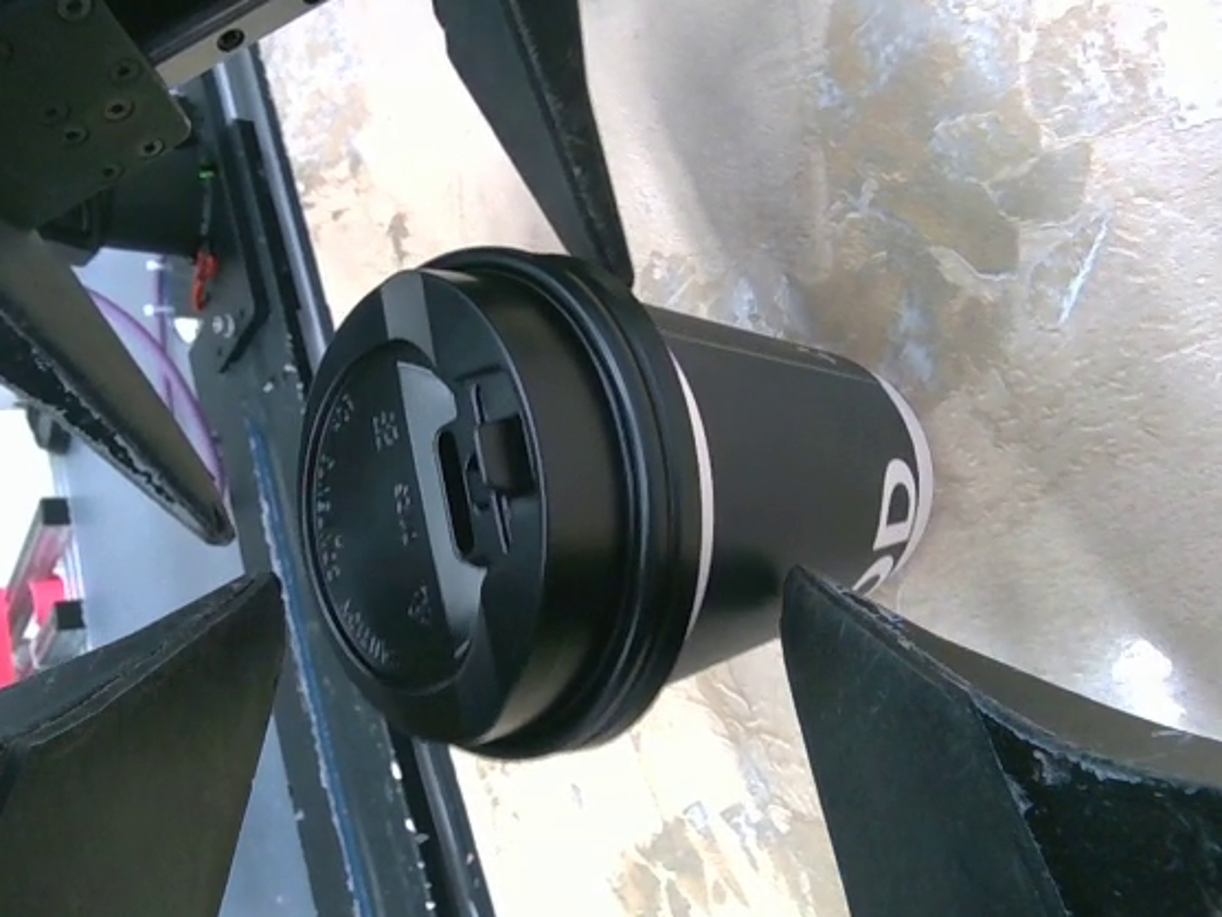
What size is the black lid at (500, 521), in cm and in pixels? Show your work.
Physical span ≈ 8.0 cm
Edge pixels: (500, 253), (500, 753)
Span in the image = 753 - 253 = 500 px
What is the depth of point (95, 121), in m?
0.16
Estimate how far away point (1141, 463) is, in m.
0.17
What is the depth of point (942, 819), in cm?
9.0
